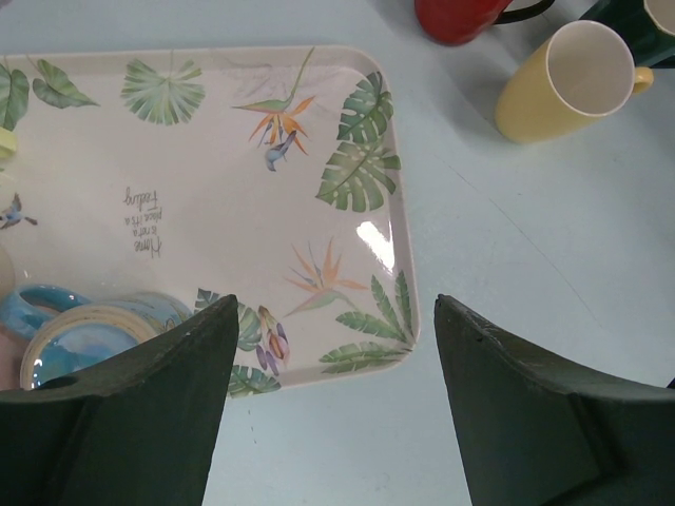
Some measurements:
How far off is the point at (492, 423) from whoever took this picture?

~94mm.

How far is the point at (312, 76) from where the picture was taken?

~392mm.

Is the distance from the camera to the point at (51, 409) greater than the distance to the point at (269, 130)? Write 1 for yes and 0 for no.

0

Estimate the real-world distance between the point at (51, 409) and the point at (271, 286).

~319mm.

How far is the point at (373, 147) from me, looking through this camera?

~398mm.

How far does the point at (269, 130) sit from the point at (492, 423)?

~341mm.

